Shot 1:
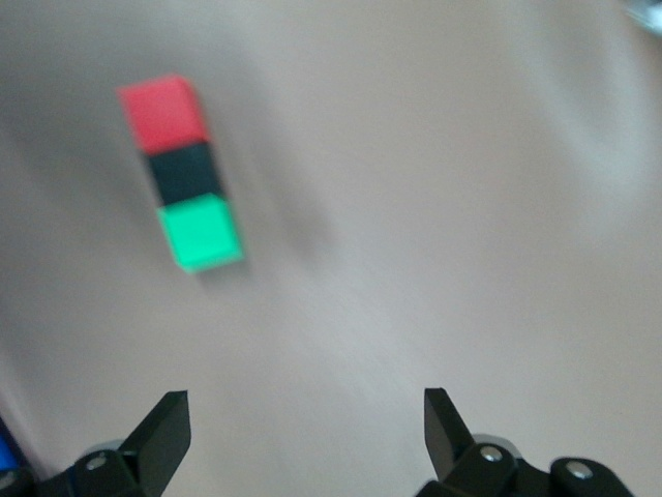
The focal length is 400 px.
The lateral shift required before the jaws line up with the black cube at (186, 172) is 71 millimeters left.
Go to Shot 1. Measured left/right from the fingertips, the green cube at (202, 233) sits 63 millimeters left.
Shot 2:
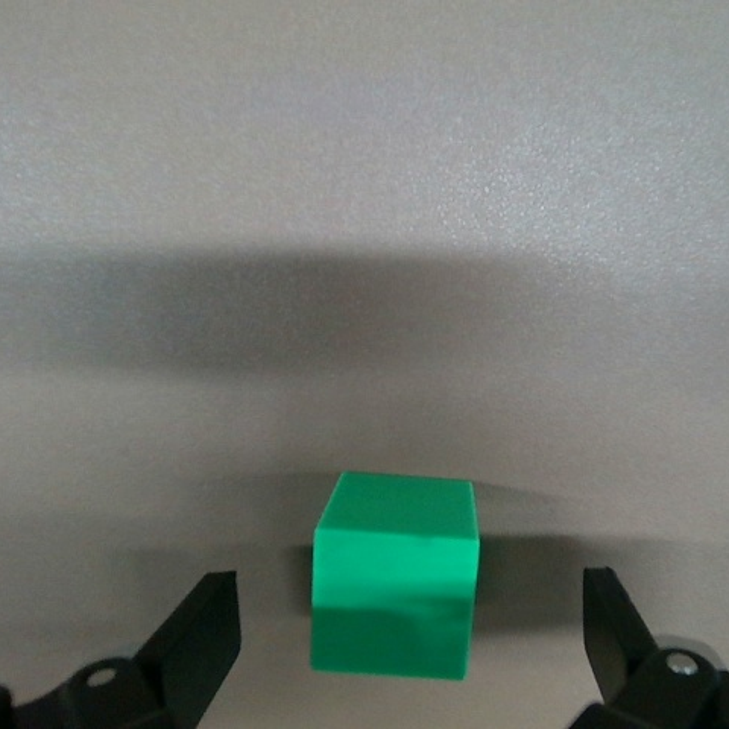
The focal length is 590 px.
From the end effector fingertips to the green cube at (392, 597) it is 42 millimeters.
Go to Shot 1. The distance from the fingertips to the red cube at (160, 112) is 168 millimeters.
